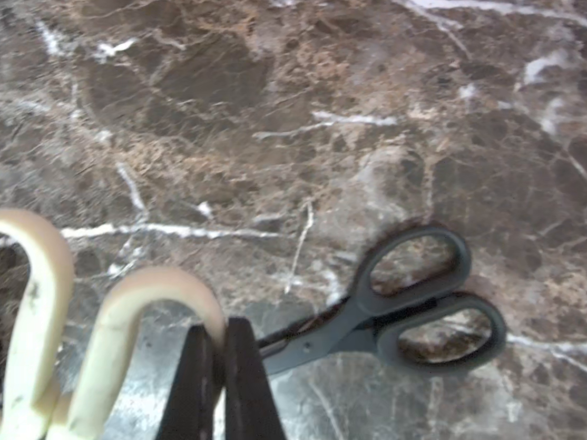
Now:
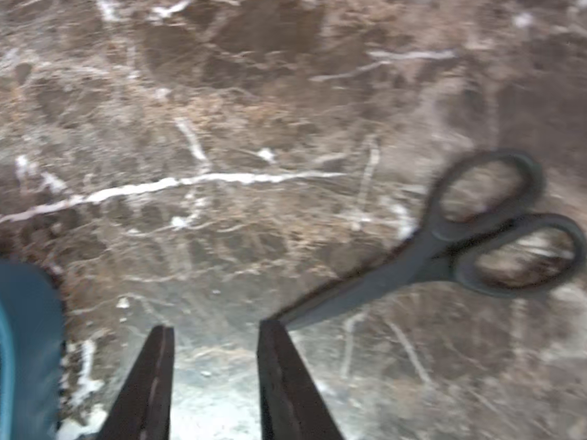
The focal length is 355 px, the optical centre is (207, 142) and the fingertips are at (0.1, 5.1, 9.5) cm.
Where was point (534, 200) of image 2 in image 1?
[460, 278]
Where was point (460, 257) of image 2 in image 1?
[382, 331]
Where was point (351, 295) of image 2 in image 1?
[276, 358]
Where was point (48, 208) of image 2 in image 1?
out of view
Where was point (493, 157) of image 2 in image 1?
[424, 232]
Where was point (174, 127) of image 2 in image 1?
[115, 173]
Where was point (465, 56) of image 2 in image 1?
[407, 124]
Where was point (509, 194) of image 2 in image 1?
[437, 269]
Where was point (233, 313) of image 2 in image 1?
[164, 365]
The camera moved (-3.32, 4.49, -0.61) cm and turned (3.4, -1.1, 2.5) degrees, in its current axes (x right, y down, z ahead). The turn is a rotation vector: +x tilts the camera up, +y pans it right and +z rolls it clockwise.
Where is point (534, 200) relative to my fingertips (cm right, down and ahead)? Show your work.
In image 1: (460, 278)
Lens distortion: small
With the camera's turn undone = (460, 278) rotated by (-3.4, 1.1, -2.5) degrees = (483, 293)
Shift in y = 293 - 200 = 93 px
Pixels from centre = 293 - 142 = 151 px
Depth = (focal length * move down - pixels from centre * move ahead) / shift = (355 * 4.49 - 151 * (-0.61)) / 93 = (1593.95 - (-92.11)) / 93 = 1686.06 / 93 = 18.1 cm
Right of the camera: about 16.7 cm
Down from the camera: about 2.7 cm
Offset = (right, down, depth) - fingertips = (16.7, 2.7, 18.1) - (0.1, 5.1, 9.5) = (16.6, -2.4, 8.6) cm
Between the fingers? no
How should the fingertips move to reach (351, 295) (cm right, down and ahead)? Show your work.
In image 1: (276, 358)
Lens distortion: small
With the camera's turn undone = (276, 358) rotated by (-3.4, 1.1, -2.5) degrees = (296, 385)
Shift in y = 385 - 295 = 90 px
Pixels from centre = 385 - 142 = 243 px
Depth = (focal length * move down - pixels from centre * move ahead) / shift = (355 * 4.49 - 243 * (-0.61)) / 90 = (1593.95 - (-148.23)) / 90 = 1742.18 / 90 = 19.4 cm
Right of the camera: about 7.8 cm
Down from the camera: about 7.8 cm
Offset = (right, down, depth) - fingertips = (7.8, 7.8, 19.4) - (0.1, 5.1, 9.5) = (7.7, 2.7, 9.9) cm
Between the fingers? no
